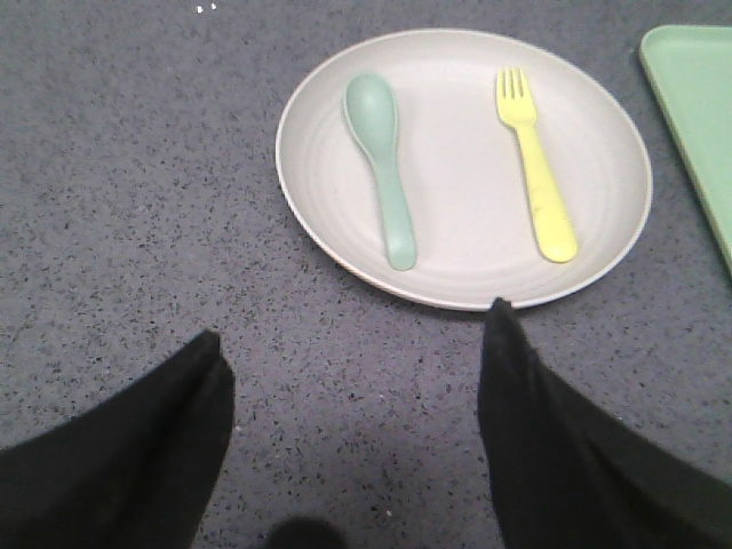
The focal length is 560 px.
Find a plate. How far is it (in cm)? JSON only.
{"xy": [478, 256], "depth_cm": 33.1}
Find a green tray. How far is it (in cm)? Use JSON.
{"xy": [687, 60], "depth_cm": 43.2}
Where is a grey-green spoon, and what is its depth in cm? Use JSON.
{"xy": [370, 105], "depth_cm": 36.8}
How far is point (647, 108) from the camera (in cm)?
40.7
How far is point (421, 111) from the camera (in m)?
0.390
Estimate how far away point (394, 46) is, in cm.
39.5
